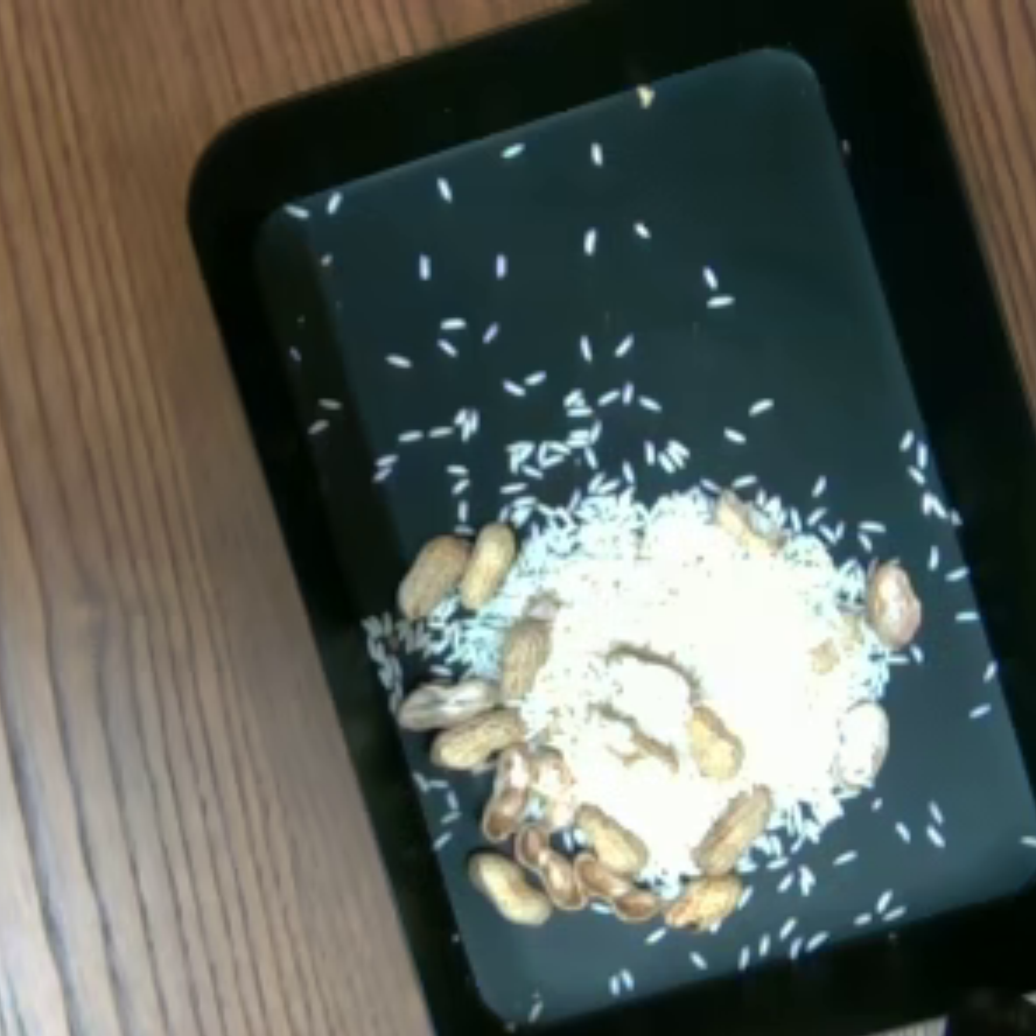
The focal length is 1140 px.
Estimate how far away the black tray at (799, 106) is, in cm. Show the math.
Real span ~ 19.0 cm
Edges: (321, 644), (1032, 432)
Span in pixels = sqrt((1032 - 321)**2 + (644 - 432)**2) = 742 px
Depth = focal length * real span / span in pixels = 1140 * 19.0 / 742 = 29.2 cm
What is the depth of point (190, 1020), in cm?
33.8
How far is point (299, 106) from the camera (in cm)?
29.3
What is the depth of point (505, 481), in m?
0.32
